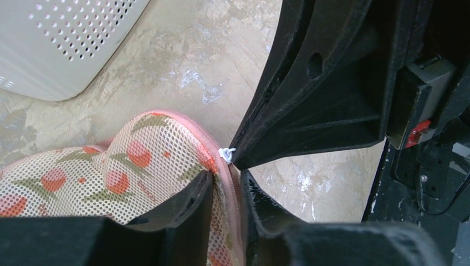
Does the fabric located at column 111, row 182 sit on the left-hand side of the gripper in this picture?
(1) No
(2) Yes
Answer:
2
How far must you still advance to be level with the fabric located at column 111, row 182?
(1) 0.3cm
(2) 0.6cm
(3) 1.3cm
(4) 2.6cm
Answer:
4
